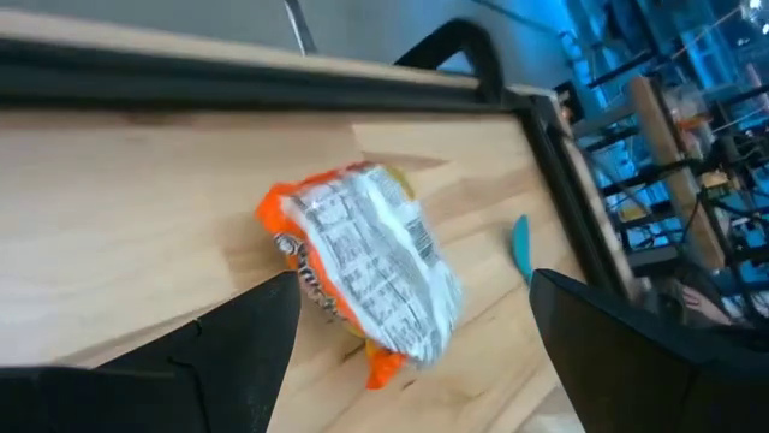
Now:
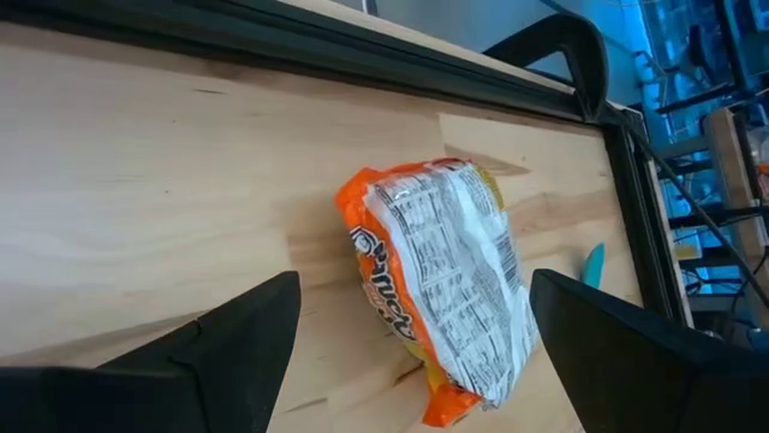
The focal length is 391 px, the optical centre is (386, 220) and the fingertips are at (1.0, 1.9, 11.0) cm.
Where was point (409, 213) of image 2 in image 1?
[322, 214]
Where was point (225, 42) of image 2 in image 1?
[142, 97]
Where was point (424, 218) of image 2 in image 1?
[337, 216]
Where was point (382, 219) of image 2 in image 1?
[300, 223]
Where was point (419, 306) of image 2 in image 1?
[341, 288]
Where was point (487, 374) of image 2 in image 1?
[409, 335]
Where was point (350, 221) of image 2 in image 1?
[271, 229]
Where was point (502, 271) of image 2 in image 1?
[416, 250]
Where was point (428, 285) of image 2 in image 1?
[348, 271]
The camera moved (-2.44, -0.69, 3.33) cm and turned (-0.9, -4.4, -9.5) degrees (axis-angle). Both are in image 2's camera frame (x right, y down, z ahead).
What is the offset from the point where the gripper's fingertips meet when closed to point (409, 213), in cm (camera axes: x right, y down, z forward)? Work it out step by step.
Same point in image 1: (322, 214)
Lens distortion: small
Corrected for the turn = (322, 214) rotated by (0.9, 4.4, 9.5) degrees = (355, 200)
Parallax in x = 355 - 409 = -54 px
Pixels from centre = 355 - 386 = -31 px
Depth = (focal length * move right - pixels from centre * move ahead) / parallax = (391 * (-2.44) - (-31) * 3.33) / (-54) = (-954.04 - (-103.23)) / (-54) = -850.81 / (-54) = 15.8 cm
Right of the camera = (x - centre x) * depth / focal length = (409 - 386) * 15.8 / 391 = 0.9 cm
Down from the camera = (y - centre y) * depth / focal length = (213 - 220) * 15.8 / 391 = -0.3 cm
Offset = (right, down, depth) - fingertips = (0.9, -0.3, 15.8) - (1.0, 1.9, 11.0) = (-0.1, -2.2, 4.8) cm
Is that point where the fingertips would close? no
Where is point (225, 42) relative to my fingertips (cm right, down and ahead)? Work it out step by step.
Same point in image 1: (142, 97)
Lens distortion: small
Corrected for the turn = (142, 97) rotated by (0.9, 4.4, 9.5) degrees = (203, 61)
Parallax in x = 203 - 225 = -22 px
Pixels from centre = 203 - 386 = -183 px
Depth = (focal length * move right - pixels from centre * move ahead) / parallax = (391 * (-2.44) - (-183) * 3.33) / (-22) = (-954.04 - (-609.39)) / (-22) = -344.65 / (-22) = 15.7 cm
Right of the camera = (x - centre x) * depth / focal length = (225 - 386) * 15.7 / 391 = -6.5 cm
Down from the camera = (y - centre y) * depth / focal length = (42 - 220) * 15.7 / 391 = -7.1 cm
Offset = (right, down, depth) - fingertips = (-6.5, -7.1, 15.7) - (1.0, 1.9, 11.0) = (-7.5, -9.0, 4.7) cm
Is that point where the fingertips would close? no
